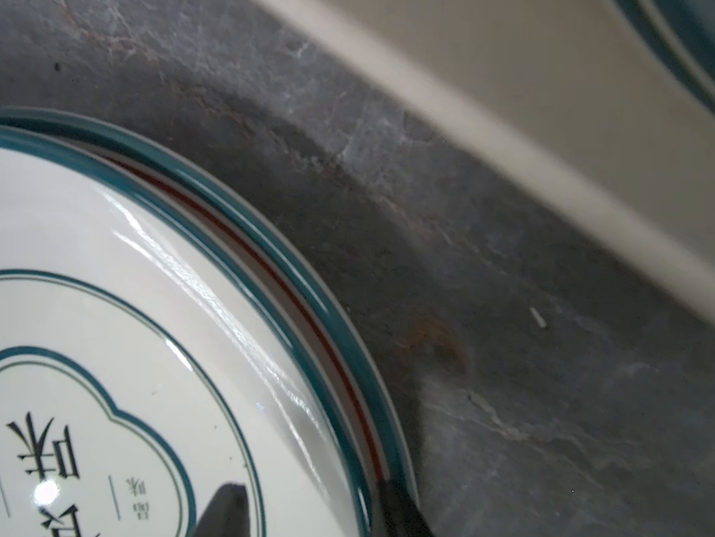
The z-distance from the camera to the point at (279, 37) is 106 millimeters.
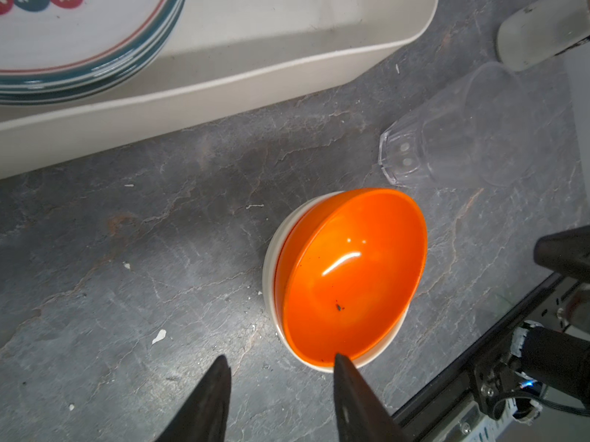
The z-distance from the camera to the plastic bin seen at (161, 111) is 125 millimeters.
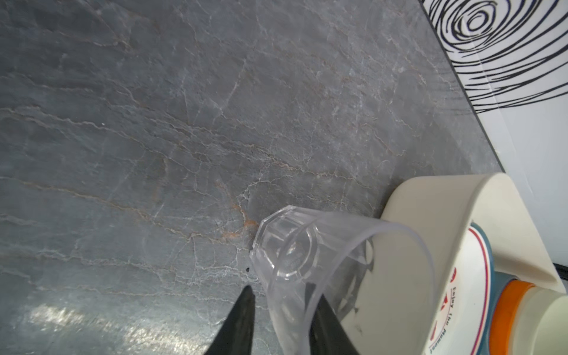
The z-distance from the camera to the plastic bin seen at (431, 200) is 169 millimeters.
